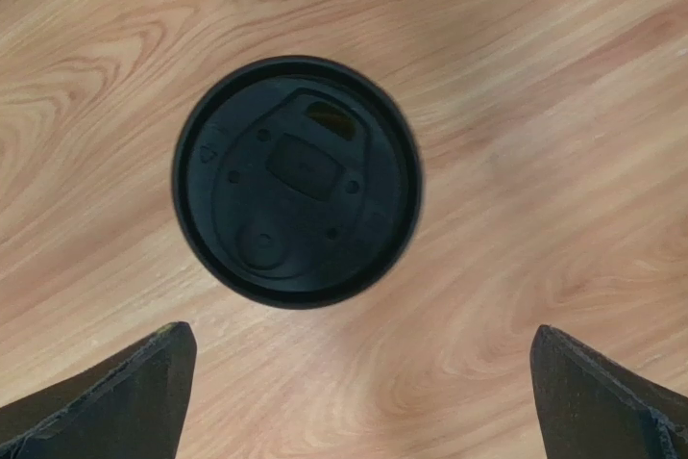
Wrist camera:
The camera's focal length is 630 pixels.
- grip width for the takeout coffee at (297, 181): 8.8 cm
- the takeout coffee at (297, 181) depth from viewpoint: 21.1 cm
